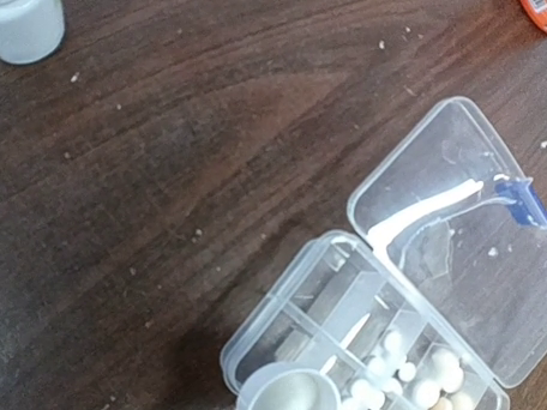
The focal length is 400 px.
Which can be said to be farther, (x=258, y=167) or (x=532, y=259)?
(x=532, y=259)

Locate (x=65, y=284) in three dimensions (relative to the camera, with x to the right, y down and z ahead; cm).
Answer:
(-6.8, 2.5, 11.7)

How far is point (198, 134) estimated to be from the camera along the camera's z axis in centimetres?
13.9

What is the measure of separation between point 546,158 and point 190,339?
221 millimetres

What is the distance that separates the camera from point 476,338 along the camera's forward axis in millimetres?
163

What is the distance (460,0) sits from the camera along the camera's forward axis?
19.9cm

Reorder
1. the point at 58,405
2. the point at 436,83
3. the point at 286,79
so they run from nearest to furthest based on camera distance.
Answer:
the point at 58,405 → the point at 286,79 → the point at 436,83

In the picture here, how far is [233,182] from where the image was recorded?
14.1cm

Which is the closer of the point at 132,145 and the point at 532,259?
the point at 132,145

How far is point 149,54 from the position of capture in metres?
0.14

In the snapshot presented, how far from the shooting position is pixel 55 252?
11.8 centimetres

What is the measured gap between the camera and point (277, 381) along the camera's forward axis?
8.7 centimetres

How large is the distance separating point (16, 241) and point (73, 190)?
2.6cm

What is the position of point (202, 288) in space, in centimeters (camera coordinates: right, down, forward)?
(-2.4, 2.8, 13.2)

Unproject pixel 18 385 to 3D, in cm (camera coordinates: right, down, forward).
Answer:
(-8.5, 5.9, 10.7)

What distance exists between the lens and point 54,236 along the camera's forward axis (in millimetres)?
118

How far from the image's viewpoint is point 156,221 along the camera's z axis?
130mm

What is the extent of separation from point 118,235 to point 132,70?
0.06 metres

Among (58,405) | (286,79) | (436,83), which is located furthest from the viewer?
(436,83)

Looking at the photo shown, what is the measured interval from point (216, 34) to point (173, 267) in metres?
0.09

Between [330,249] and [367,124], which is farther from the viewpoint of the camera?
[367,124]

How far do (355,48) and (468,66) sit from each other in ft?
0.24
